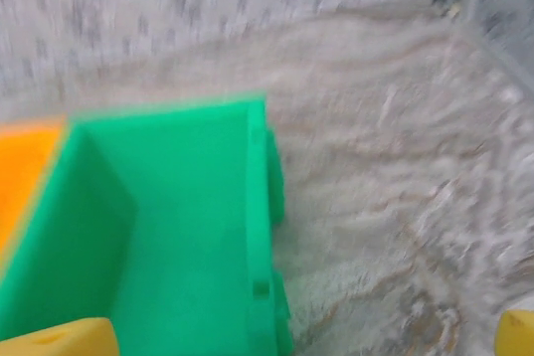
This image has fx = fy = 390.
the green bin at [181, 275] depth (mm):
245
sideways offset of the green bin at [181, 275] from fingertips (mm; use signs: + is right):
-77
distance, fingertips to the orange bin at [12, 186] (mm):
261
